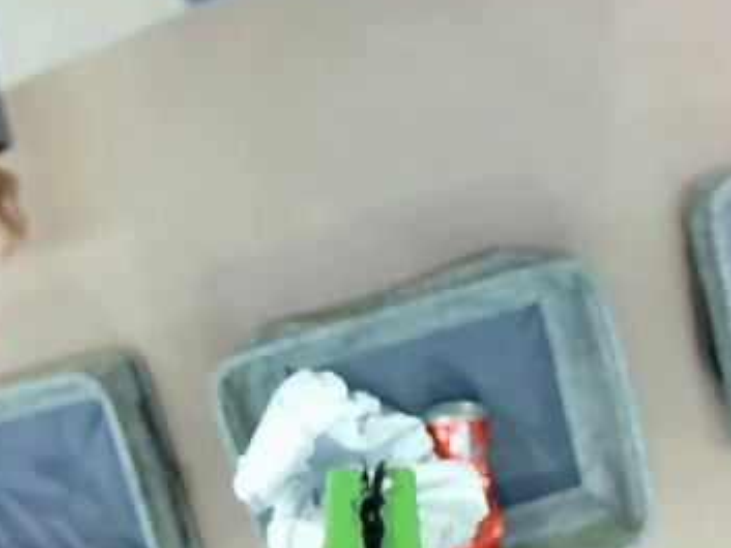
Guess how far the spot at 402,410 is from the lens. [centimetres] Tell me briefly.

The camera is 58.4 centimeters from the spot at 402,410.

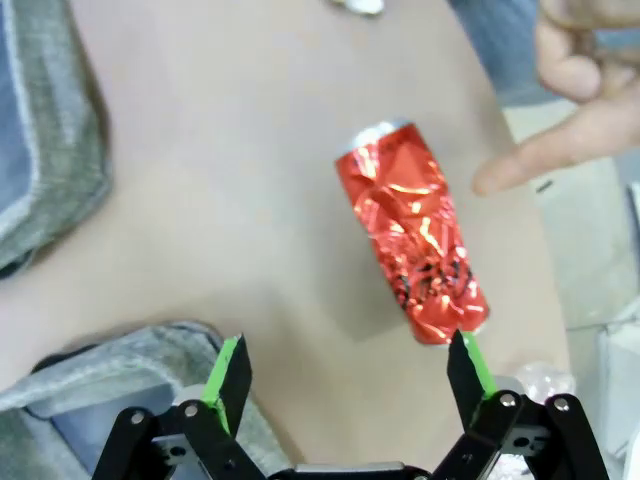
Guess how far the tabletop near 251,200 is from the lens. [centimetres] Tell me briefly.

The camera is 22.5 centimeters from the tabletop near 251,200.

